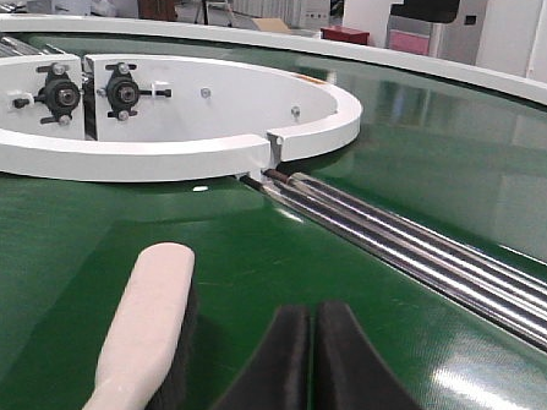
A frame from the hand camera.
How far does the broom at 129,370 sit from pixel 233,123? I'd say 36.8in.
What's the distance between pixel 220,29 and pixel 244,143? The distance is about 43.0in.
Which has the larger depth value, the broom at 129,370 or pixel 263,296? Pixel 263,296 is further away.
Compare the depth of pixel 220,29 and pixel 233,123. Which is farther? Pixel 220,29, by depth.
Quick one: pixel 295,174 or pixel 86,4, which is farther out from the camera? The more distant is pixel 86,4.
